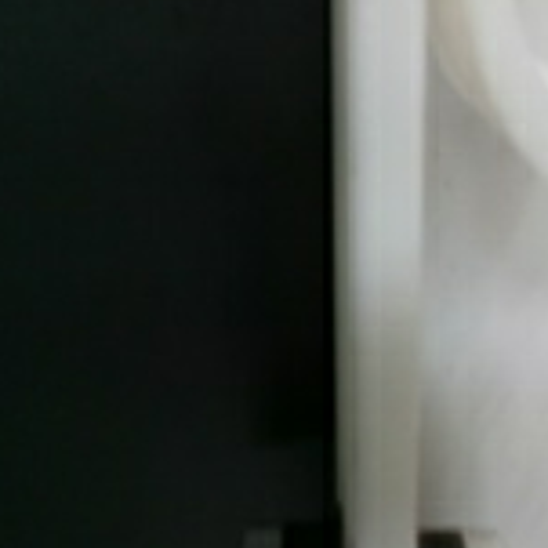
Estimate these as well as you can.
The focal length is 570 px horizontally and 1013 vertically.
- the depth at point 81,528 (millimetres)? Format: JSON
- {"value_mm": 92}
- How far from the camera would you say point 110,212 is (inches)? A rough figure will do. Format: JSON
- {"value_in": 3}
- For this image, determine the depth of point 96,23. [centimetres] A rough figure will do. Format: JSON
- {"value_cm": 8}
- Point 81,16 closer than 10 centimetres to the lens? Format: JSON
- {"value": true}
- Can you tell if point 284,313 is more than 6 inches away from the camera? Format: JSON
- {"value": false}
